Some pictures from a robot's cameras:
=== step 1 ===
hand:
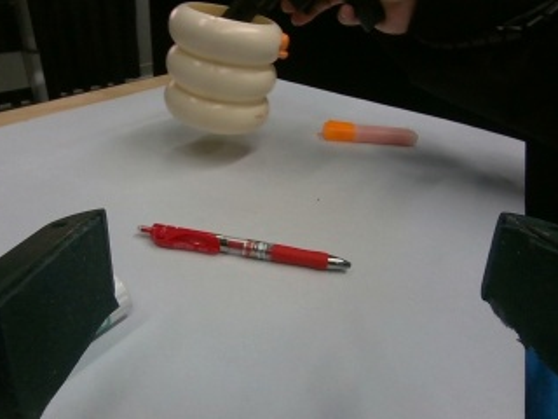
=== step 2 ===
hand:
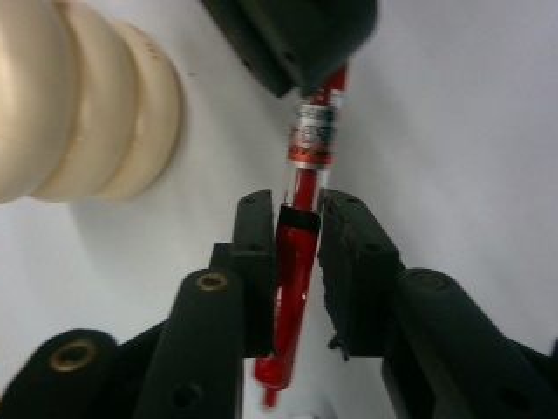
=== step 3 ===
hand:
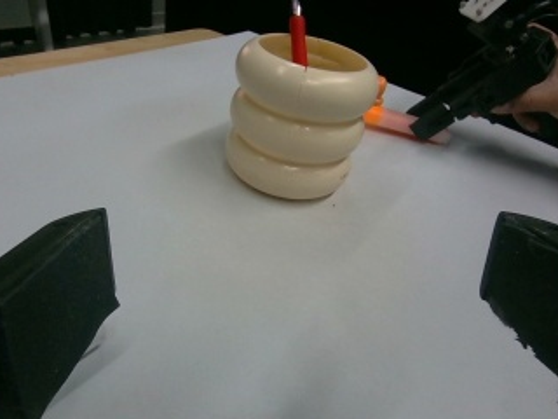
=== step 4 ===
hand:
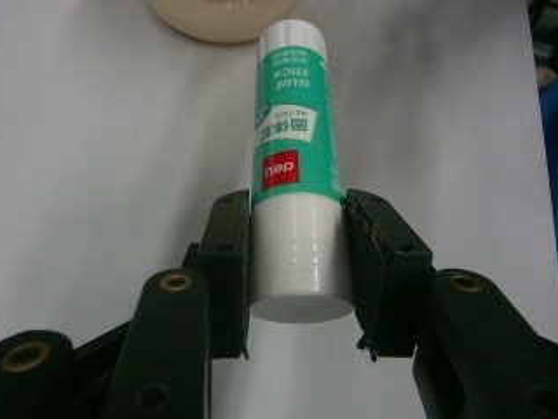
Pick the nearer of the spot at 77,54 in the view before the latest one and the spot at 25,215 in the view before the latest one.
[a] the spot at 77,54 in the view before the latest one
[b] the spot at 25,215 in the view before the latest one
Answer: b
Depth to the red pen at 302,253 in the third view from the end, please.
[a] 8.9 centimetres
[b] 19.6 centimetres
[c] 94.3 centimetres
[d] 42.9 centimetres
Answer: a
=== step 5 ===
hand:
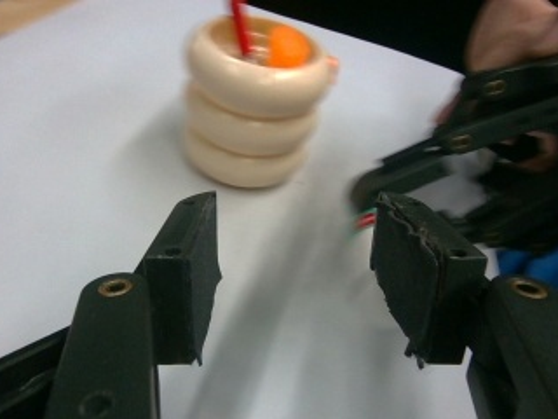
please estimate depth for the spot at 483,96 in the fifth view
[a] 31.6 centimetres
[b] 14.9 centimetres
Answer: b
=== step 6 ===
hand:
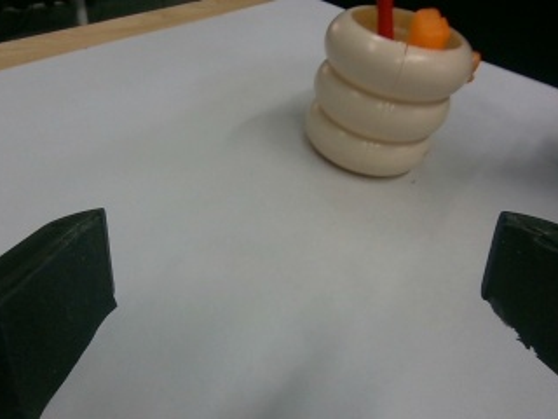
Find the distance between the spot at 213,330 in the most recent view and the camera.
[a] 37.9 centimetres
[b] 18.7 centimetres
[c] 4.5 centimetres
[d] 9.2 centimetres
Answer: b
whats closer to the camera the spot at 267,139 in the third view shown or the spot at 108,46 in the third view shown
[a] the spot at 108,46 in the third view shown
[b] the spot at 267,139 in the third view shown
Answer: b
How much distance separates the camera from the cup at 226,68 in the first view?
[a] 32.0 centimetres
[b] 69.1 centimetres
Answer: a
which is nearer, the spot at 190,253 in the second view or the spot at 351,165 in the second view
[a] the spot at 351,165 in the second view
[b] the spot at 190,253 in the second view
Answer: a
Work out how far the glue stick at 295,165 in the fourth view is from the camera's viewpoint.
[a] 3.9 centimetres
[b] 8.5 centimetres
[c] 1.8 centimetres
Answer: b
